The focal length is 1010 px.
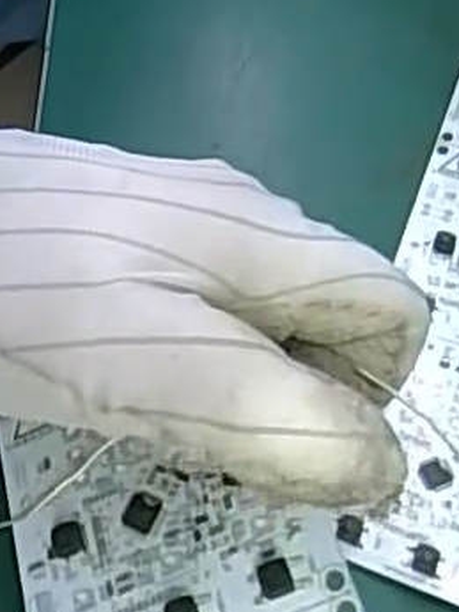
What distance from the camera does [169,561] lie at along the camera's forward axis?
0.219 m

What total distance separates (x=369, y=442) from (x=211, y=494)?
1.90 inches

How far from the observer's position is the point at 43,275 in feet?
0.590

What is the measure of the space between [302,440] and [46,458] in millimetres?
80

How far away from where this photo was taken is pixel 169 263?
0.186 m

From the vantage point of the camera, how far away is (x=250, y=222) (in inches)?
7.71

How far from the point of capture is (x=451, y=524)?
11.14 inches

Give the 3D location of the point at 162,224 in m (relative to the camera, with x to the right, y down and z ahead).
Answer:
(-0.013, -0.015, 0.189)

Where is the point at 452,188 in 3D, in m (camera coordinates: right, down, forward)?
(0.073, -0.039, 0.332)

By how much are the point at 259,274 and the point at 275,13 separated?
9.71 inches

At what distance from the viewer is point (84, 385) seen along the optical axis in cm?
17.6

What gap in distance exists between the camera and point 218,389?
0.176m

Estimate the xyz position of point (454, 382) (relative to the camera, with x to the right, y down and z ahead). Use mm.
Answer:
(64, 21, 301)

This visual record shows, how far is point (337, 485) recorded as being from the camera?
0.186m

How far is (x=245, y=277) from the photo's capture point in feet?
0.636
